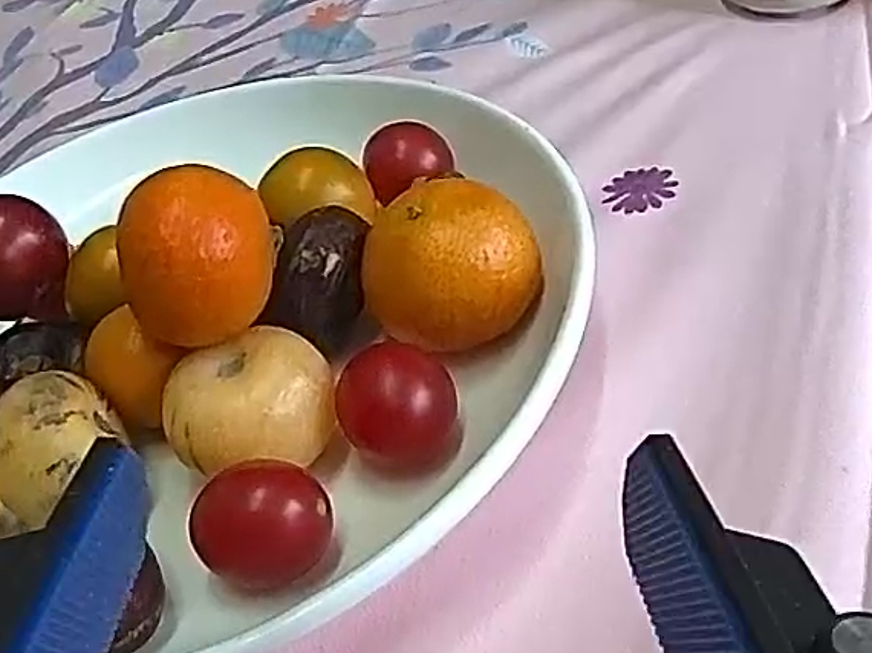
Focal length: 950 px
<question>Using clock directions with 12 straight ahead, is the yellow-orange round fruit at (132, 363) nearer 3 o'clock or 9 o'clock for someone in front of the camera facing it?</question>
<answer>3 o'clock</answer>
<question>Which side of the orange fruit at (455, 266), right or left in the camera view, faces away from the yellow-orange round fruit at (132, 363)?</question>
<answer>right</answer>
